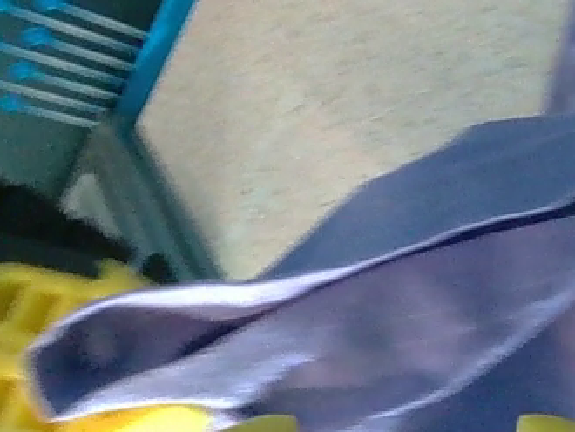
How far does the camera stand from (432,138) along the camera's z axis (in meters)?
0.37

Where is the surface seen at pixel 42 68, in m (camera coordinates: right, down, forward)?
(-0.227, -0.139, 0.679)

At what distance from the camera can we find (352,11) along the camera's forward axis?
1.437ft

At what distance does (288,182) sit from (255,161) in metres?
0.04

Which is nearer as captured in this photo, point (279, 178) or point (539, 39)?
point (539, 39)

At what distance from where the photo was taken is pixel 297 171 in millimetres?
460

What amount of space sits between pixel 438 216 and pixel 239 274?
1.160 feet

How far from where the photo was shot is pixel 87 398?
0.14 metres

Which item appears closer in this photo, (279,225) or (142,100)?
(279,225)

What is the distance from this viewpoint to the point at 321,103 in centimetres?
45.0

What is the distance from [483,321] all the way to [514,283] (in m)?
0.01

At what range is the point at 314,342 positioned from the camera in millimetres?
148

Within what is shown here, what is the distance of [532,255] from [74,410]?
0.334ft

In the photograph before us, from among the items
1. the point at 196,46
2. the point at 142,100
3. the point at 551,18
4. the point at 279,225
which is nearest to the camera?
the point at 551,18

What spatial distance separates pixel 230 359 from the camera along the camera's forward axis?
0.476ft

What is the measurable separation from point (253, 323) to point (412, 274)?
1.38 inches

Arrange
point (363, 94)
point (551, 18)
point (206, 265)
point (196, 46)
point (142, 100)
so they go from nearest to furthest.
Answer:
point (551, 18)
point (363, 94)
point (206, 265)
point (196, 46)
point (142, 100)

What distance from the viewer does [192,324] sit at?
15.0cm

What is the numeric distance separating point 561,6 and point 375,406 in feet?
0.80

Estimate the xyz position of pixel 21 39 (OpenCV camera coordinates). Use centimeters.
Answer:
(-23.8, -16.1, 65.6)

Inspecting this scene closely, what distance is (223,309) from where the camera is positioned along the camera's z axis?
14.6 centimetres

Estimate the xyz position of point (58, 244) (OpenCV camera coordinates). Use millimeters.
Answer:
(-69, 9, 221)

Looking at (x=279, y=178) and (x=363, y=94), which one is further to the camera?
(x=279, y=178)
